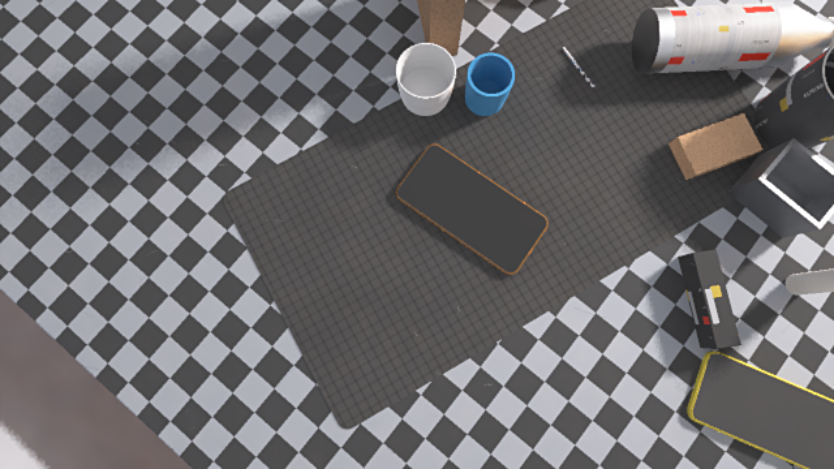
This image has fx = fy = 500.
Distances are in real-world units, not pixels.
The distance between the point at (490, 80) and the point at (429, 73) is 6.8 cm.
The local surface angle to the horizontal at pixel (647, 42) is 90 degrees.
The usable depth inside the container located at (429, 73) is 4.3 cm.
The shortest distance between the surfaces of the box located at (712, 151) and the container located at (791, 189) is 0.6 cm.
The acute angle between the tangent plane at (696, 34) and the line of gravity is 68 degrees.
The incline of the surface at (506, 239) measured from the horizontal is 0 degrees.
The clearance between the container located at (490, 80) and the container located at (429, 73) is 1.2 cm.
